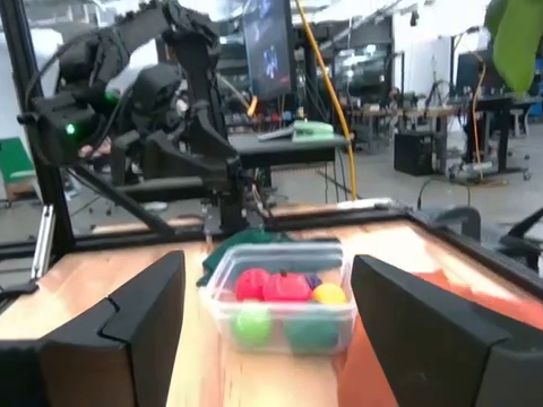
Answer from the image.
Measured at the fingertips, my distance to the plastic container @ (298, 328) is 291 millimetres.
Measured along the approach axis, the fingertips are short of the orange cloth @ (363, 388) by 132 millimetres.
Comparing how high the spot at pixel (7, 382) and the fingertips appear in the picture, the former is lower.
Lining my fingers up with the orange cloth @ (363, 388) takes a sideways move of 96 millimetres to the right.
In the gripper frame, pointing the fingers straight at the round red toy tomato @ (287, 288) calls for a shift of 53 millimetres to the right and 182 millimetres down.
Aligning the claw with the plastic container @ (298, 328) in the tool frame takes 56 millimetres to the right and 191 millimetres down.
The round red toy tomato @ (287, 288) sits 330 millimetres from the gripper's fingertips.
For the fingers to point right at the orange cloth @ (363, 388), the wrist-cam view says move down.
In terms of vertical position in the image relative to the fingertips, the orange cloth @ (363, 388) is further down.
